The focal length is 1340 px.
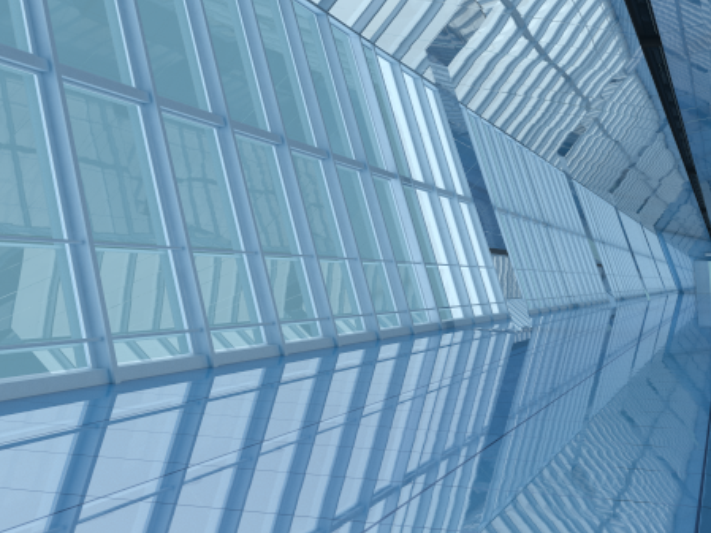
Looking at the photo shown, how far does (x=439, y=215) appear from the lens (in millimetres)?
22134

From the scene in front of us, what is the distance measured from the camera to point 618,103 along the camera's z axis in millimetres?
24264

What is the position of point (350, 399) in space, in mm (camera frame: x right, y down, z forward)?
(-43, 813, 9512)

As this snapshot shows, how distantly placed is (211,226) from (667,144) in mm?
10165

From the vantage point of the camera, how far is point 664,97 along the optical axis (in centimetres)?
2307

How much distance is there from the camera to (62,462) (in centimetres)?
608

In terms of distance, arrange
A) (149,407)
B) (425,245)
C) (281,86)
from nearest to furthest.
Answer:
(149,407)
(281,86)
(425,245)

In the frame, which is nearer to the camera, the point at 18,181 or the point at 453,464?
the point at 453,464

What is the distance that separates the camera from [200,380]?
10.5 meters

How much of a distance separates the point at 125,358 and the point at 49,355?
2.68 m

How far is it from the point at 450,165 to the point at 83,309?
12.7 meters

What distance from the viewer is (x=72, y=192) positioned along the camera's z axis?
10.1 meters

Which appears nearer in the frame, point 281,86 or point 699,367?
point 699,367

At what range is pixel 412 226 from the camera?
21.7 metres

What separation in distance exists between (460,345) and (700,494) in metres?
11.0

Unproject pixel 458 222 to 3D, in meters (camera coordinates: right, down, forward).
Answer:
(1.61, -0.71, 22.05)

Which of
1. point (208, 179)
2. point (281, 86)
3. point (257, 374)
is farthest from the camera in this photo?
point (281, 86)

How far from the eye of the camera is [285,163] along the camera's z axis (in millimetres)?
15971

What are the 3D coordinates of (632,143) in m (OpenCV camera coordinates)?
(6.34, -2.80, 31.95)

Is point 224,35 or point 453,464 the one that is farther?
point 224,35

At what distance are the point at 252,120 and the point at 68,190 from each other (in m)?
22.7

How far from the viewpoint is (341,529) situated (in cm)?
488

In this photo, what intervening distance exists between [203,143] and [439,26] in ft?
45.4
